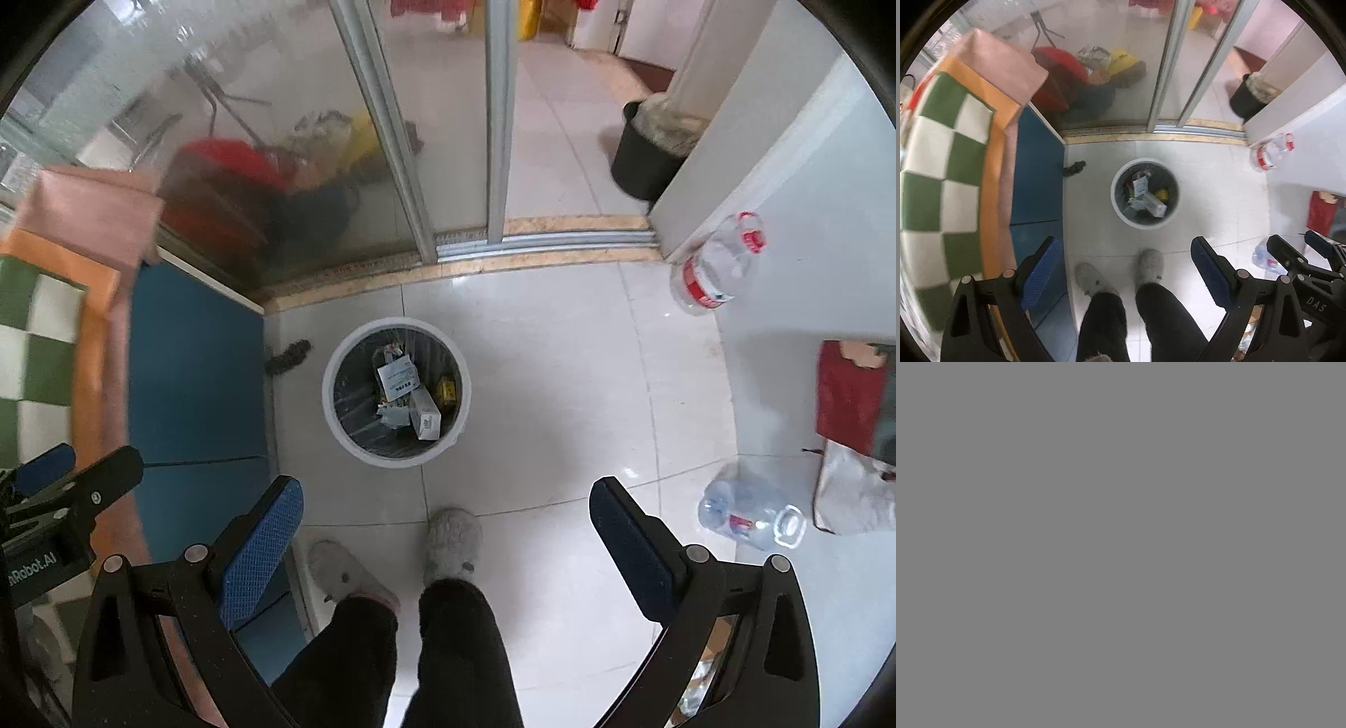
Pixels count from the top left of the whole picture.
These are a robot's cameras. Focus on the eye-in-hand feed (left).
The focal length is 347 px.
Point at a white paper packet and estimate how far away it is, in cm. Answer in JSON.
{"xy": [397, 377], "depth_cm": 64.7}
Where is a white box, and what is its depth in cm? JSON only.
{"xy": [425, 414], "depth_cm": 55.6}
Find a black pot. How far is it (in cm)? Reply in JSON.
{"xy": [643, 150], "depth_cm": 64.0}
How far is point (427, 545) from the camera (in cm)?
71.8
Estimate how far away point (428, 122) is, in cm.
44.0
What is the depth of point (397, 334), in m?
0.594
